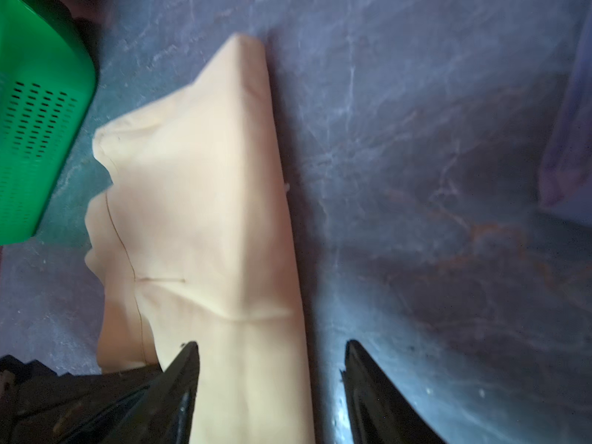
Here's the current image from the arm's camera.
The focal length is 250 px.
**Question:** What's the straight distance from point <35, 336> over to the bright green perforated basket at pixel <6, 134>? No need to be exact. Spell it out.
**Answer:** twenty-eight centimetres

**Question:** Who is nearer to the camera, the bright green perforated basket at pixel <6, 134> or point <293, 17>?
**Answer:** point <293, 17>

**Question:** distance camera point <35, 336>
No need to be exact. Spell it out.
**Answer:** thirty-three centimetres

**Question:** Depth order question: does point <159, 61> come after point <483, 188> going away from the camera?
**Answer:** yes

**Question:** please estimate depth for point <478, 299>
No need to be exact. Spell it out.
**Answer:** eleven centimetres

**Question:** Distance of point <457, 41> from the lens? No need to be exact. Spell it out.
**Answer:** twelve centimetres

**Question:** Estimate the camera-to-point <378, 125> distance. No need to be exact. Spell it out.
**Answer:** thirteen centimetres

